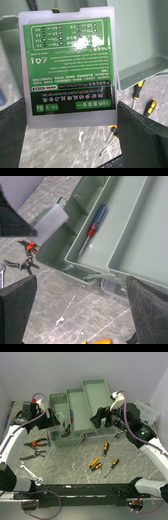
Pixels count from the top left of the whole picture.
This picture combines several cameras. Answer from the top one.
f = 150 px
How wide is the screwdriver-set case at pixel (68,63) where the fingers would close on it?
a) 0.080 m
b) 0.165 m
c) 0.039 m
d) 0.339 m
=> a
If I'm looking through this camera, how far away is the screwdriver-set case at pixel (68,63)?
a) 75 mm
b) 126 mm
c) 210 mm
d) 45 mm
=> b
